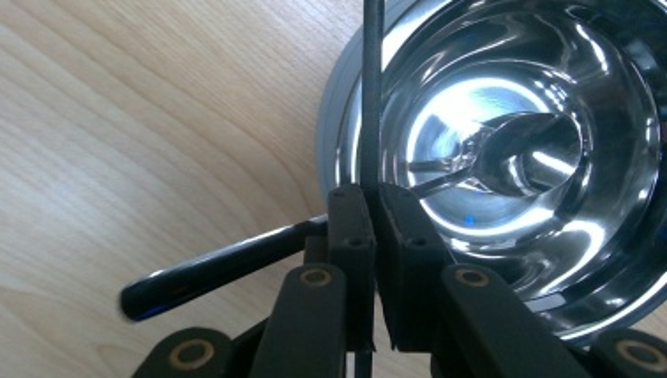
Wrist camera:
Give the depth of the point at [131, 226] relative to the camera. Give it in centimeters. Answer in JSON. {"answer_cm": 18}
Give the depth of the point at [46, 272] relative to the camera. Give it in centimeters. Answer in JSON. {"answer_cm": 18}
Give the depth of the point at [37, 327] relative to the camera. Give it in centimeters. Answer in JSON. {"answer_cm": 19}
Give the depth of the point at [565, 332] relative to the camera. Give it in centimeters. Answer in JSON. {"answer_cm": 13}
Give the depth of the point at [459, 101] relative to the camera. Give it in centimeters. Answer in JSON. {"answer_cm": 16}
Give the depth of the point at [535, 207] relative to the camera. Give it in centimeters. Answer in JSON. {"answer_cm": 17}
